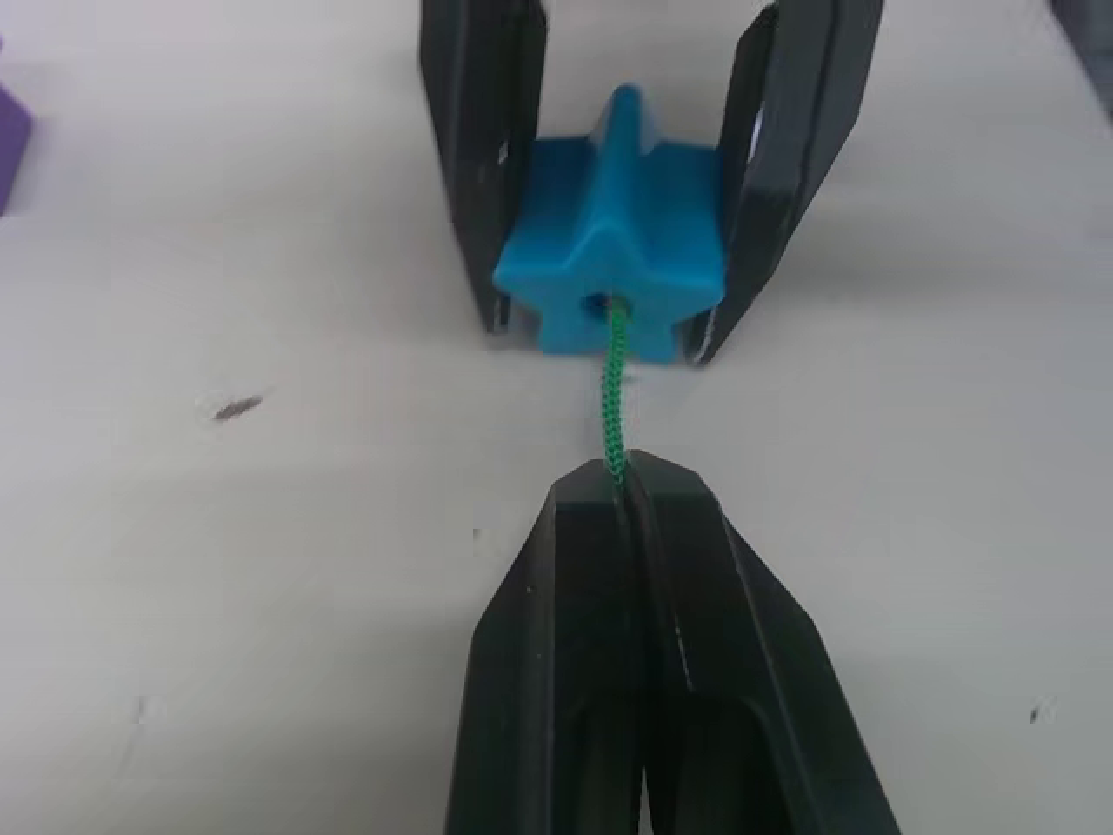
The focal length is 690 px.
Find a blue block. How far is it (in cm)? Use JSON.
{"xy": [619, 204], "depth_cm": 9.1}
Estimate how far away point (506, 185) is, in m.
0.095
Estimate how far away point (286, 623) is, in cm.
9.2
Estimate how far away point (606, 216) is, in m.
0.089
